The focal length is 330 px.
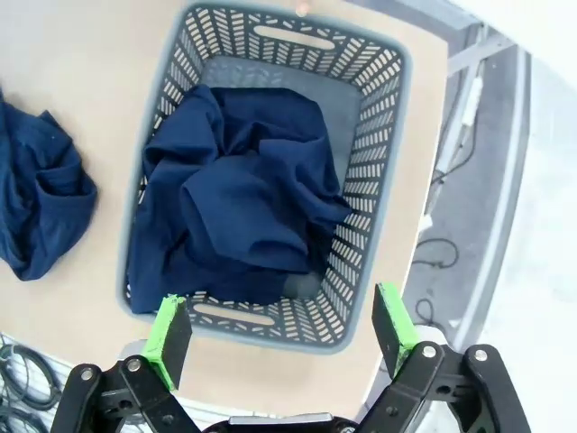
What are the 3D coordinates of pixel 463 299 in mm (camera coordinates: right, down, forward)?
(858, 363, 1425)

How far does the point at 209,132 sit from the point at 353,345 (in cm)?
33.3

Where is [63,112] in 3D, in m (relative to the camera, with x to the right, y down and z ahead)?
(-0.304, -0.152, 0.353)

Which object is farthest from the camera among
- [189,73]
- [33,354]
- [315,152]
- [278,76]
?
[33,354]

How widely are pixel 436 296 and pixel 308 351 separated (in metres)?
1.325

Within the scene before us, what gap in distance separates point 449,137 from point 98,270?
1431 mm

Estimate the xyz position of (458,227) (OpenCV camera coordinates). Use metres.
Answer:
(0.785, 0.014, 1.383)

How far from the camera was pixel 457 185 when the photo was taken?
135.9 centimetres

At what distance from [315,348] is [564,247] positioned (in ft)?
4.182

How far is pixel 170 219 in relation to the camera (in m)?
0.296

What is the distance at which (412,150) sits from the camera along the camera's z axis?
1.324 ft

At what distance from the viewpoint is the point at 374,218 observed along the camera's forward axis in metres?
0.285

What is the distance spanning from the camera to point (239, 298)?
1.151 feet

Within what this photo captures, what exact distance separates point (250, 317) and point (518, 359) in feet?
4.346

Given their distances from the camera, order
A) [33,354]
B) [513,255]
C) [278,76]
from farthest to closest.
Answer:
[513,255] → [33,354] → [278,76]

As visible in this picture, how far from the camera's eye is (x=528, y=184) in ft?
4.145

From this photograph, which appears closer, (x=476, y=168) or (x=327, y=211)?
(x=327, y=211)

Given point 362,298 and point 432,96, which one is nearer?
point 362,298

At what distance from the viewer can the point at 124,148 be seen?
36.9 centimetres

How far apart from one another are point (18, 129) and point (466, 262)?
165.3cm

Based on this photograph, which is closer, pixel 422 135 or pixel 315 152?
pixel 315 152

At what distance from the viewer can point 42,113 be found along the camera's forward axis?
0.332m

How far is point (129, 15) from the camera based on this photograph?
0.345m
